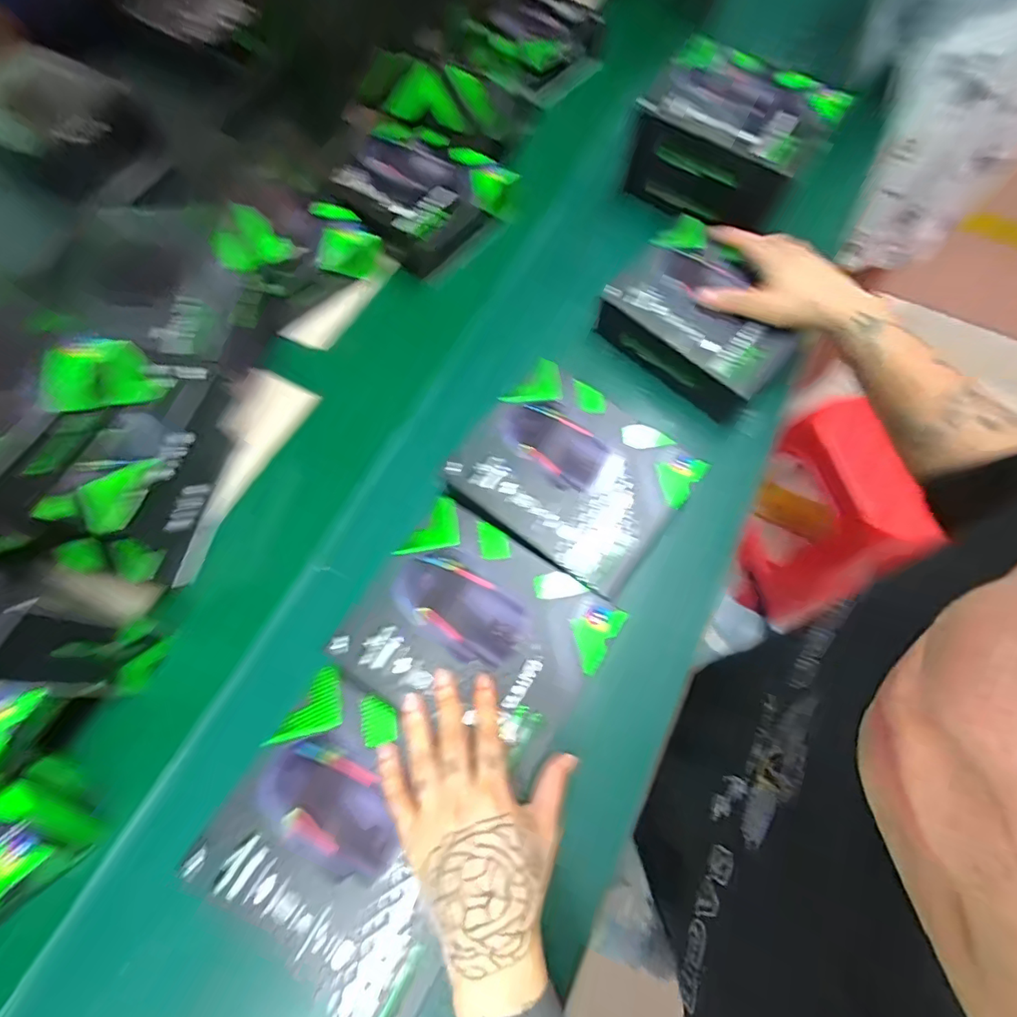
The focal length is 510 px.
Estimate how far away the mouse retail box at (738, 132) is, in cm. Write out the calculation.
Opposite edges: (639, 101), (806, 163)
Physical size ~ 20.8 cm
Size in pixels = sqrt((806 - 639)**2 + (163 - 101)**2) = 178 px
Distance = focal length * physical size / size in pixels = 510 * 20.8 / 178 = 59.6 cm
